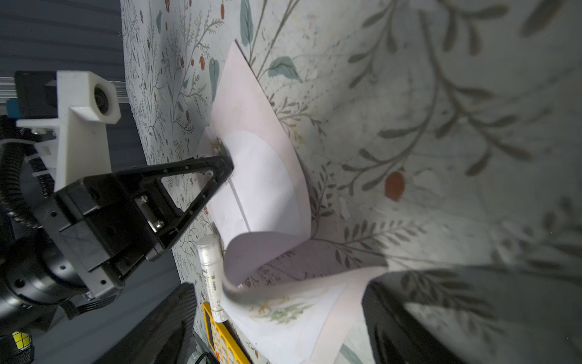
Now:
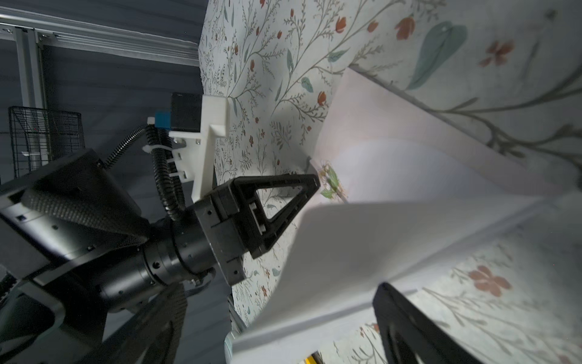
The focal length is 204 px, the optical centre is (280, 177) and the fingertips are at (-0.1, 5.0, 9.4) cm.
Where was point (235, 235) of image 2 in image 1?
[96, 237]
